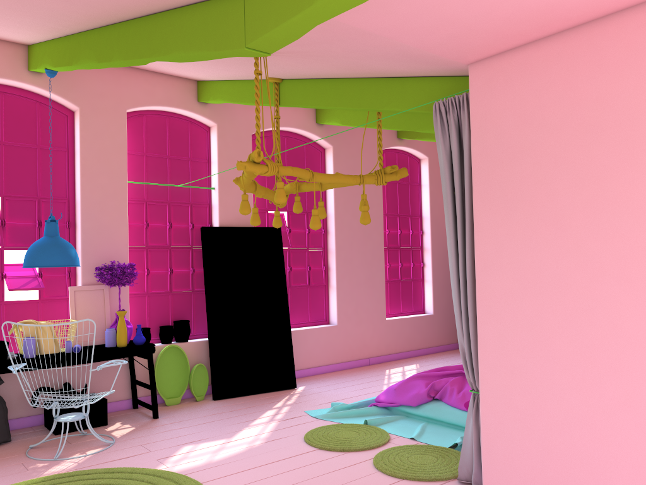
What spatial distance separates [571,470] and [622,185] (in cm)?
159

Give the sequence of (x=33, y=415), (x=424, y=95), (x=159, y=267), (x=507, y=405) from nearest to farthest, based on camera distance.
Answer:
(x=507, y=405)
(x=424, y=95)
(x=33, y=415)
(x=159, y=267)

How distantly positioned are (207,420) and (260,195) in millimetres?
2546

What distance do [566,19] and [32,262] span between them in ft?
16.1

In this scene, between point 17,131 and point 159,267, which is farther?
point 159,267

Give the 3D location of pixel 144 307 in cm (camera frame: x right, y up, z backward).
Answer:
(-225, -74, -705)

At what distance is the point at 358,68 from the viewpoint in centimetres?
448

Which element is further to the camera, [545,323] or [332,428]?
[332,428]

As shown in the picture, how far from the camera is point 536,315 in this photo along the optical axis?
10.8 ft

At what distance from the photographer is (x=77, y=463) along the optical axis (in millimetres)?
4795

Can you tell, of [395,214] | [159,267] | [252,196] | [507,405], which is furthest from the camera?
[395,214]

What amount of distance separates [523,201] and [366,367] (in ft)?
19.6

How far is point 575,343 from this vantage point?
3128mm

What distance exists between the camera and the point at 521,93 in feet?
11.1

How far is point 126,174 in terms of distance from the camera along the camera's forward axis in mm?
6754

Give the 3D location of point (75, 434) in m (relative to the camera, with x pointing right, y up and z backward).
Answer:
(-2.48, -1.86, -5.61)

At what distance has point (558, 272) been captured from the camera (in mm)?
3202

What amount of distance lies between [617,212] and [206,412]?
4923 millimetres

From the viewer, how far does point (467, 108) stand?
374cm

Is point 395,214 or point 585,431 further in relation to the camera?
point 395,214

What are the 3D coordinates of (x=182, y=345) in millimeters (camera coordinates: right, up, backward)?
(-1787, -1223, -7123)

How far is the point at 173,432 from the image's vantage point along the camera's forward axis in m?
5.61

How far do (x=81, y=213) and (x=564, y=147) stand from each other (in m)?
5.25
